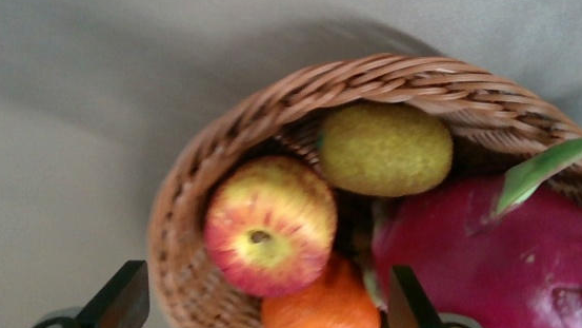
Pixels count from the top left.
Across, is the apple bigger than 0.038 meters? yes
Can you tell how far the apple is from the camera? (Unit: metres) A rough figure will do. ~0.20 meters
Please tell me the depth of the wicker basket as seen from the camera. (Unit: metres) A rough figure will do. ~0.18 meters
